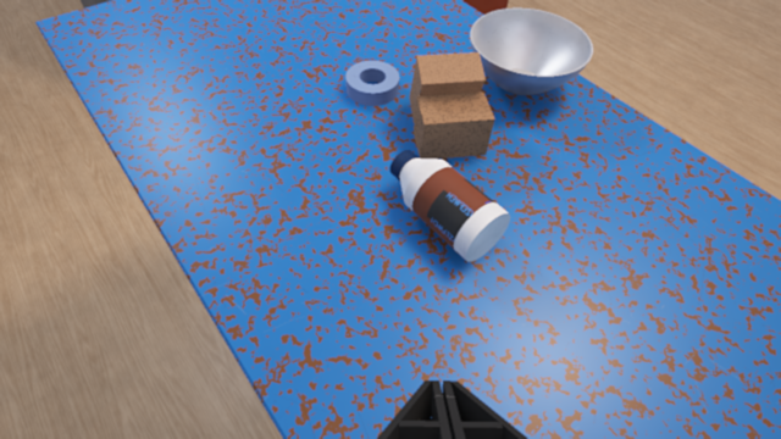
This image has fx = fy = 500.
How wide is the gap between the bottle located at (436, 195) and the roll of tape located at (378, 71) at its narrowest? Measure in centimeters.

12 centimetres

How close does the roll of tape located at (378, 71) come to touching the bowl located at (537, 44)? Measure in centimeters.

9 centimetres

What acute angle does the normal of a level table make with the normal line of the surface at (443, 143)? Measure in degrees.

90°

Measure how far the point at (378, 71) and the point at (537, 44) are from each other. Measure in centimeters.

21 centimetres

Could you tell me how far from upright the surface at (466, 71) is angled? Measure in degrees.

72°

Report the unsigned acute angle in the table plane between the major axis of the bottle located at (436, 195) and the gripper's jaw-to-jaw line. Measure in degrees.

49°

